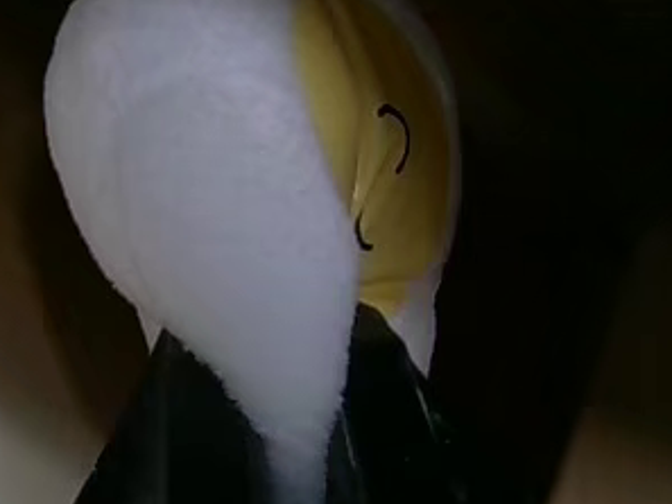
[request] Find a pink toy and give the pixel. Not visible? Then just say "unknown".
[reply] unknown
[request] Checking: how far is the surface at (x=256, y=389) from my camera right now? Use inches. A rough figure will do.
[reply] ~3 inches
